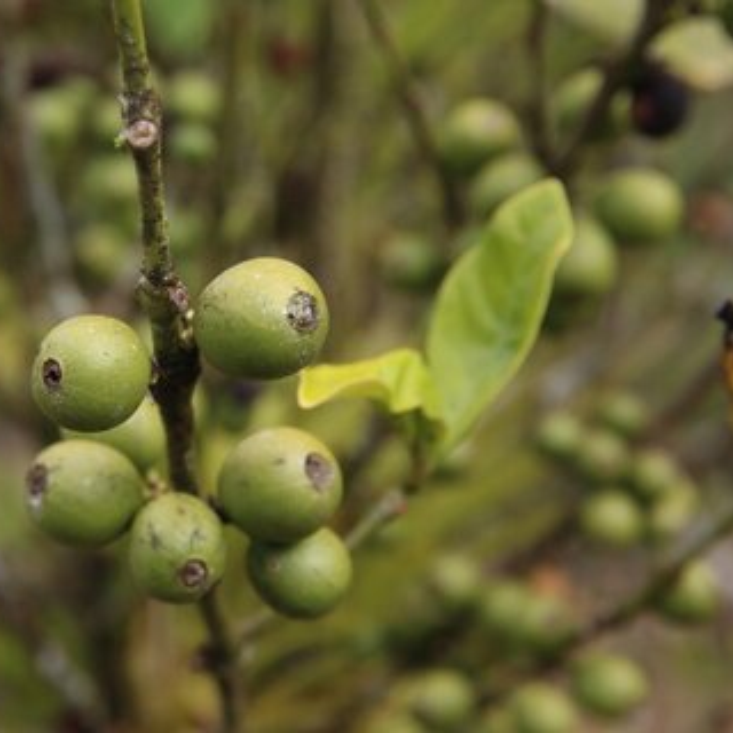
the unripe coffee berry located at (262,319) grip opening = 1.3 cm.
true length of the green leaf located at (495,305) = 3.5 cm.
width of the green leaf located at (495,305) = 1.2 cm.
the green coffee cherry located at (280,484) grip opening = 1.2 cm.
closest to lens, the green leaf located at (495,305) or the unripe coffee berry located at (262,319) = The unripe coffee berry.
